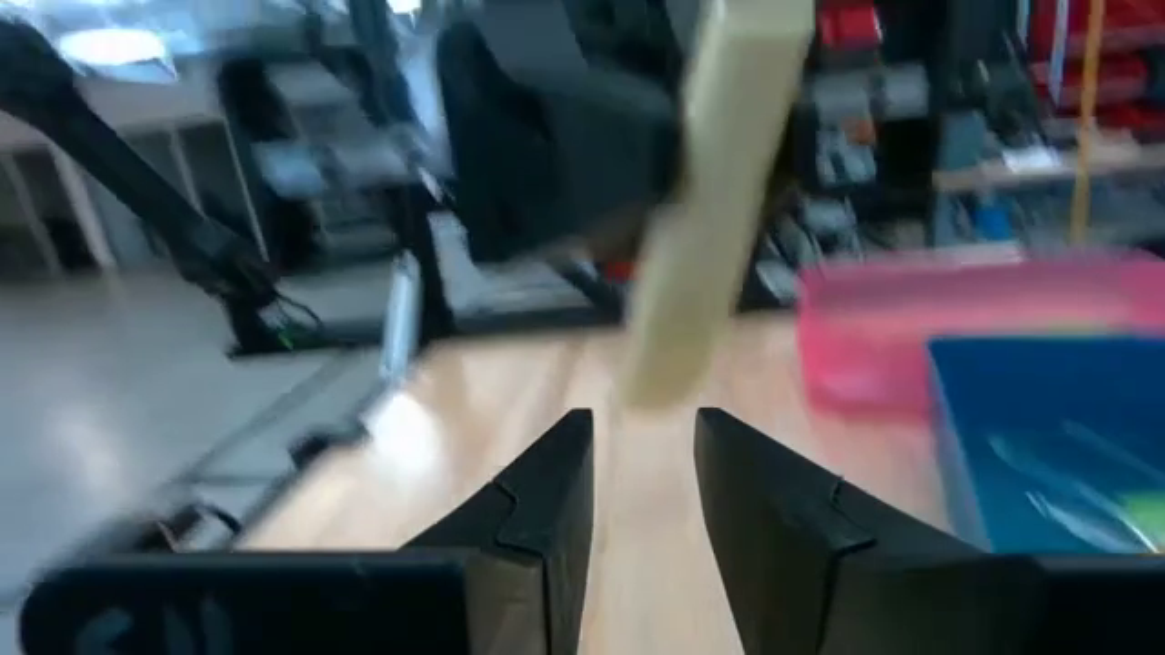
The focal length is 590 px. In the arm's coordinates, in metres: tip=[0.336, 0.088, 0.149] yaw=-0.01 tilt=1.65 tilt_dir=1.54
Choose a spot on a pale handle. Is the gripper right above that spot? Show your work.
Pale handle: pixel (714, 202)
Going straight down, the gripper lands at: (642, 430)
Offset right in the image ≈ 0.017 m
Offset up in the image ≈ 0.000 m
Image right, in the arm's axes = (cos(yaw), sin(yaw)) = (cos(-0.01), sin(-0.01)) = (1.000, -0.010)
Image up, in the arm's axes = (-sin(yaw), cos(yaw)) = (0.010, 1.000)
Move = offset right · image right + offset up · image up = 0.017 · (1.000, -0.010) + 0.000 · (0.010, 1.000) = (0.017, 0.000) m
New position = tip + move = (0.336, 0.088) + (0.017, 0.000) = (0.353, 0.088) m
Length of the move = √(0.017² + 0.000²) = 0.017 m
Lined up (within 0.02 m)? 0.017 < 0.02, so yes
